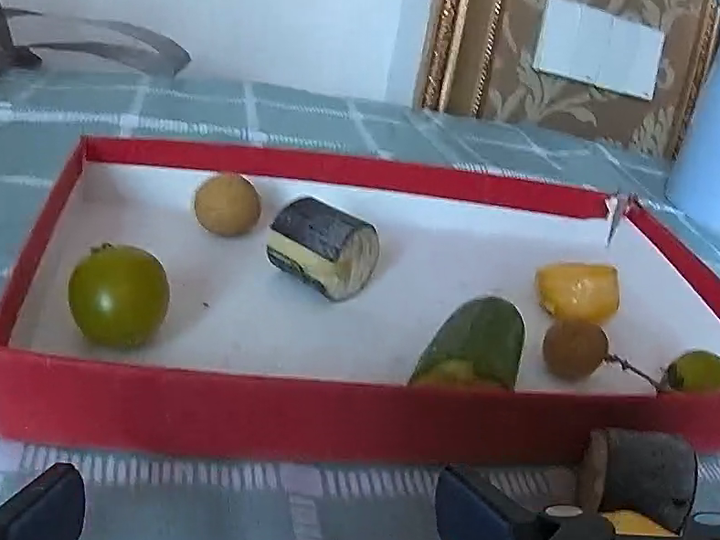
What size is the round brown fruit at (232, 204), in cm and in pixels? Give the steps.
Real span ≈ 3.1 cm
Endpoints: (194, 204), (260, 204)
Span in pixels = 260 - 194 = 66 px
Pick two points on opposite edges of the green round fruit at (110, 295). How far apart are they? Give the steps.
Real span ≈ 3.4 cm
Endpoints: (67, 293), (169, 300)
Span in pixels = √((169 - 67)² + (300 - 293)²) = 102 px
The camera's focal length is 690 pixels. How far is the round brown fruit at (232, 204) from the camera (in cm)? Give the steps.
Depth = focal length · real span / span in pixels = 690 · 3.1 / 66 = 32.4 cm
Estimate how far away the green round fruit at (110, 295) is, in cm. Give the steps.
Depth = focal length · real span / span in pixels = 690 · 3.4 / 102 = 23.0 cm
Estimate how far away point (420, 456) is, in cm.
20.3
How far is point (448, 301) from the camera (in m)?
0.298
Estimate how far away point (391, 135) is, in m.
0.540
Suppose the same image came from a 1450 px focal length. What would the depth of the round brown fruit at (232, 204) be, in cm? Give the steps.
Depth = focal length · real span / span in pixels = 1450 · 3.1 / 66 = 68.1 cm
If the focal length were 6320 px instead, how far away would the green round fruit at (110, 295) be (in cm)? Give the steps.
Depth = focal length · real span / span in pixels = 6320 · 3.4 / 102 = 210.7 cm
